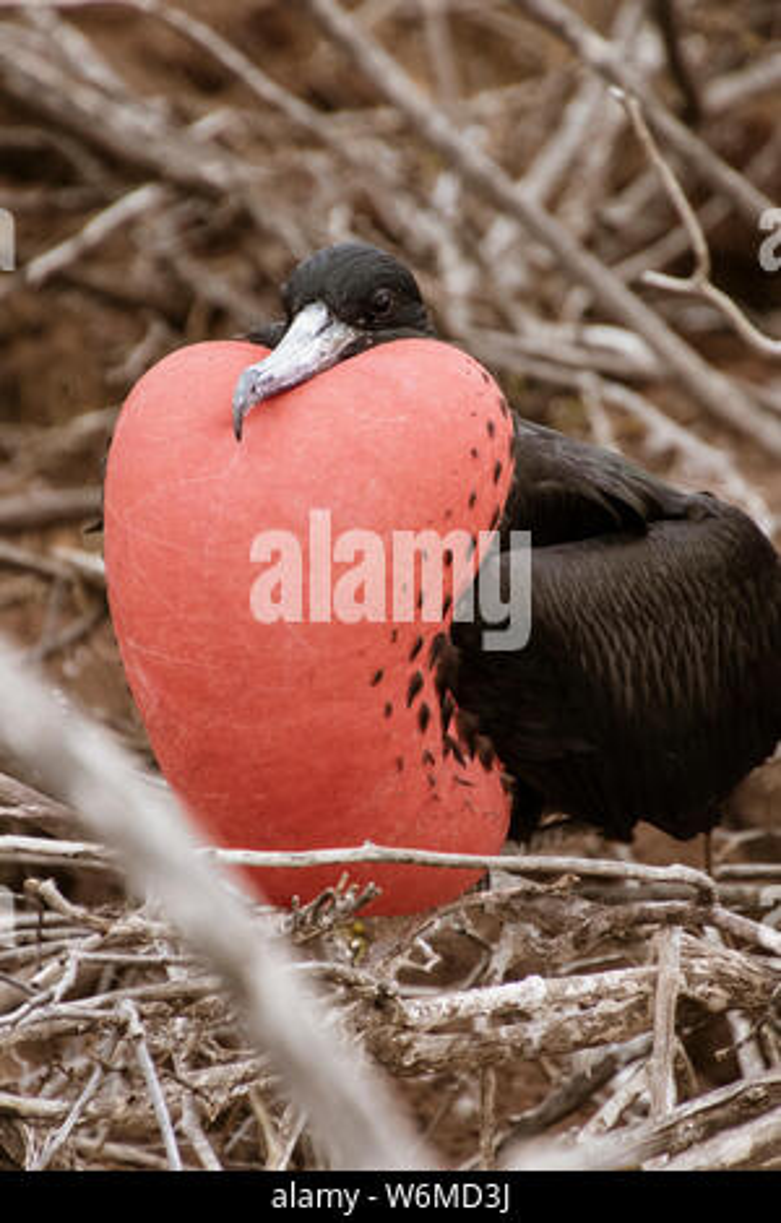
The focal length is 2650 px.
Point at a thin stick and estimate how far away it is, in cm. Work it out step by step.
Position in the image: (665, 1023)
Edge pixels: (657, 1117), (672, 927)
Apparent span = √((672 - 657)² + (1117 - 927)²) = 191 px
Real span ≈ 8.0 cm
Distance from the camera = focal length × real span / apparent span = 2650 × 8.0 / 191 = 111.0 cm
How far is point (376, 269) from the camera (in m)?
1.223
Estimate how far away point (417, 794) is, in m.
1.151
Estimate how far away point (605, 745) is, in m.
1.241
